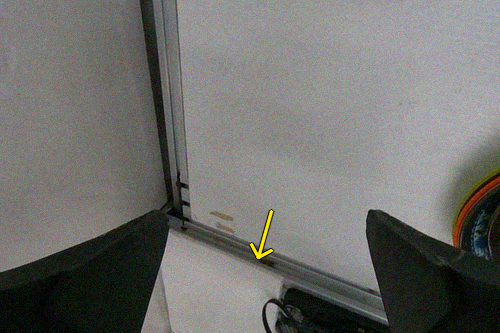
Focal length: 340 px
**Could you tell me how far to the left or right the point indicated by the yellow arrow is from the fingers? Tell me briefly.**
Looks like 18 mm to the left.

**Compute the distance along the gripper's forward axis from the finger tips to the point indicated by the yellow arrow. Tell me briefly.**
Close to 106 mm.

